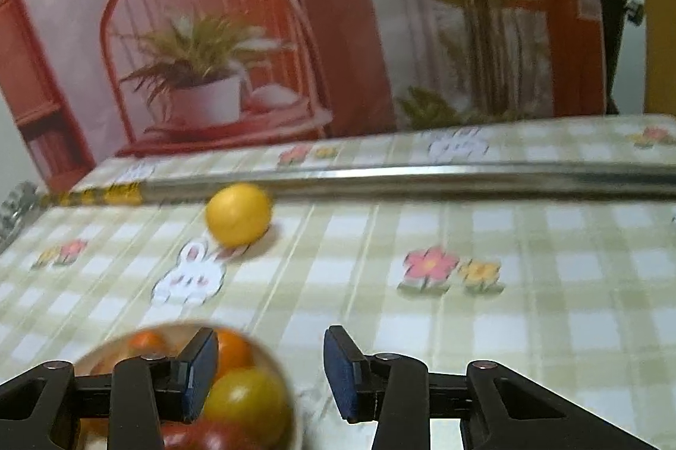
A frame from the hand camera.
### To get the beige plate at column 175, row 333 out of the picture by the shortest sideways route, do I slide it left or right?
left

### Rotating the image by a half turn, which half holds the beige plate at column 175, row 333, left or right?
right

